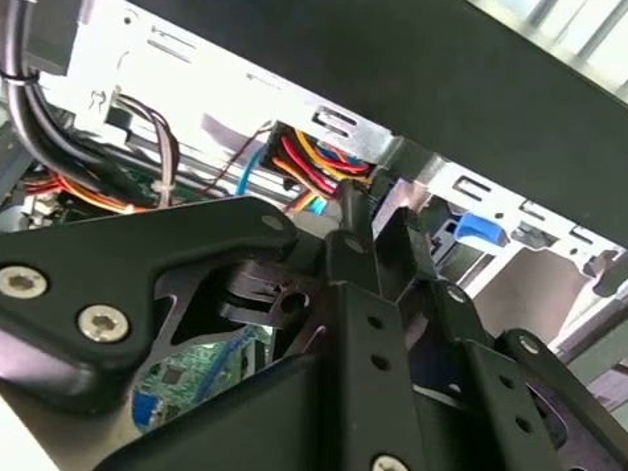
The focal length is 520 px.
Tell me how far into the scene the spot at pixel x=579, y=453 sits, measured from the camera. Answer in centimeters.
I'd say 10.1 cm.

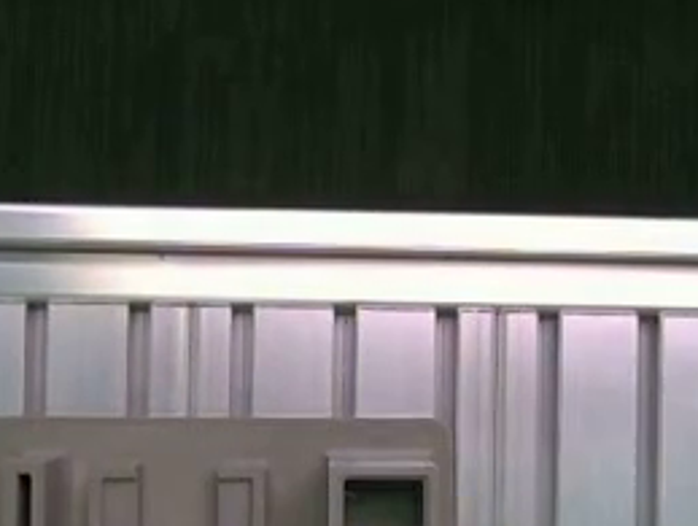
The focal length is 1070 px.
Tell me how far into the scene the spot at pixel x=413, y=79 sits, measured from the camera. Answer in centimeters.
I'd say 126.8 cm.

